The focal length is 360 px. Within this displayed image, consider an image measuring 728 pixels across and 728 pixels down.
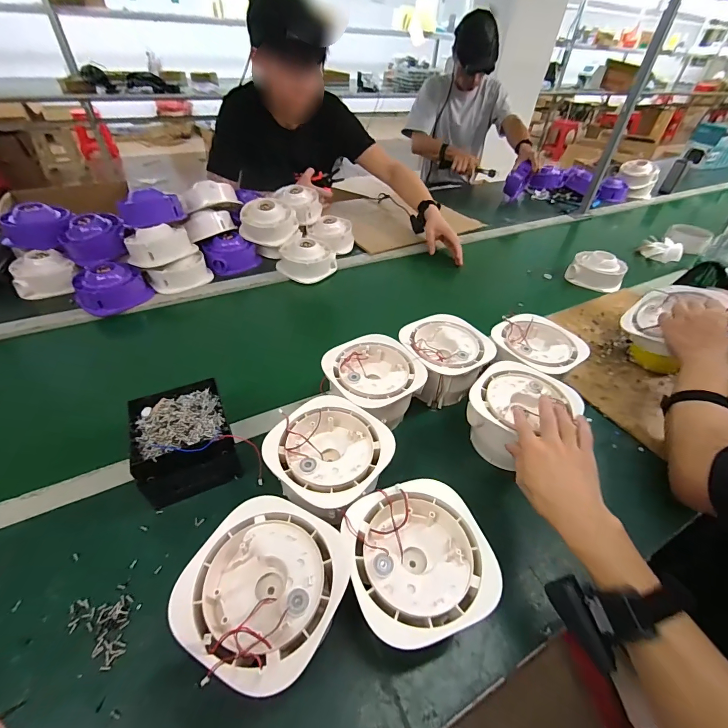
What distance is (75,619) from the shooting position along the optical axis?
37.6cm

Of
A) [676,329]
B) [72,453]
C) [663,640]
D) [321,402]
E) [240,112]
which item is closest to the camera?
[663,640]

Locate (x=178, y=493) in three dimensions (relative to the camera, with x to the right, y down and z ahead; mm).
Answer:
(-237, 166, 460)

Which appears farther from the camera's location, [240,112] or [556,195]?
[556,195]

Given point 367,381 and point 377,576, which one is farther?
point 367,381

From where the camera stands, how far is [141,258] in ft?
2.557

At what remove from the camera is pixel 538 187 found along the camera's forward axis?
1.545m

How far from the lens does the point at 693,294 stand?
0.672 meters

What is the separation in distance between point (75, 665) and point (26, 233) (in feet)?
2.906

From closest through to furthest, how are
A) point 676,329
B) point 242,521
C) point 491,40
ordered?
point 242,521 → point 676,329 → point 491,40

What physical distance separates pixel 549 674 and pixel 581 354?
67.6cm

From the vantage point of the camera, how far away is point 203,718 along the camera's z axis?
0.330m

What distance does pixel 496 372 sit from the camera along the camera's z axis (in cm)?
55.0

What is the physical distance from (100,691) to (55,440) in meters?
0.853

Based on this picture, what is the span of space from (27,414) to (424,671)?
1.058 metres

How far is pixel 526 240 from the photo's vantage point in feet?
4.733

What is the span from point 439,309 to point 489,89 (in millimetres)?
1177

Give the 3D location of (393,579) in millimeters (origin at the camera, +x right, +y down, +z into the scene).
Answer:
(28, 201, 334)

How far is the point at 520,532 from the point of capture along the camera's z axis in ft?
1.521

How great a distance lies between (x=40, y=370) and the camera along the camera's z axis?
829mm

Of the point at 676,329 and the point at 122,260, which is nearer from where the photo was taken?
the point at 676,329

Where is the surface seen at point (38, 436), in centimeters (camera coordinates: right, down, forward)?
(-85.3, 18.9, 94.1)

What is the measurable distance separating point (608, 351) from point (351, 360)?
568 millimetres
